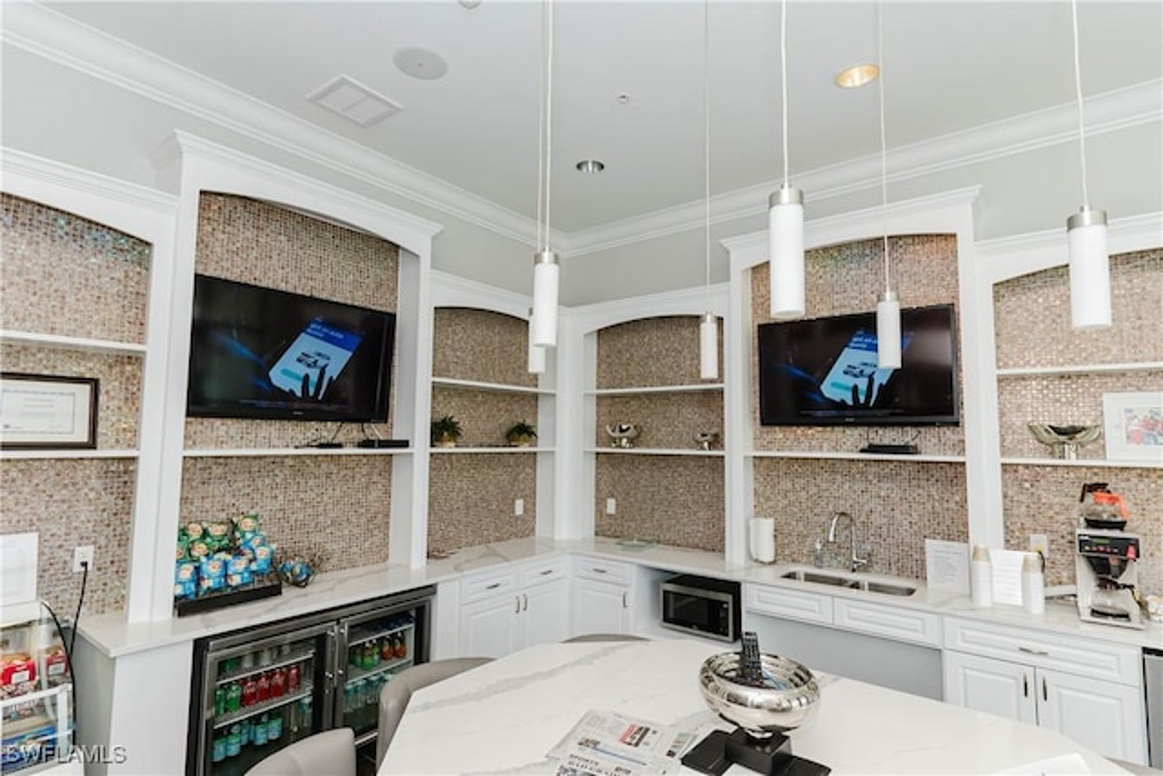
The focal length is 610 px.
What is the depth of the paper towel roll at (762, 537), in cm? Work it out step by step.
Endpoints: (761, 516), (761, 563)
Actual size ≈ 27.5 cm
Apparent size = 563 - 516 = 47 px
Depth = focal length × actual size / apparent size = 610 × 27.5 / 47 = 356.9 cm
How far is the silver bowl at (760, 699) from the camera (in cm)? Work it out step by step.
Endpoints: (699, 692), (821, 692)
Actual size ≈ 28.6 cm
Apparent size = 821 - 699 = 122 px
Depth = focal length × actual size / apparent size = 610 × 28.6 / 122 = 143.0 cm
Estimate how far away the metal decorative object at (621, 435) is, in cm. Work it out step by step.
Endpoints: (605, 430), (640, 430)
Actual size ≈ 25.1 cm
Apparent size = 640 - 605 = 35 px
Depth = focal length × actual size / apparent size = 610 × 25.1 / 35 = 437.5 cm
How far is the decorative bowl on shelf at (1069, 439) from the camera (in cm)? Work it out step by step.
Endpoints: (1029, 431), (1101, 434)
Actual size ≈ 33.5 cm
Apparent size = √((1101 - 1029)² + (434 - 431)²) = 72 px
Depth = focal length × actual size / apparent size = 610 × 33.5 / 72 = 283.8 cm
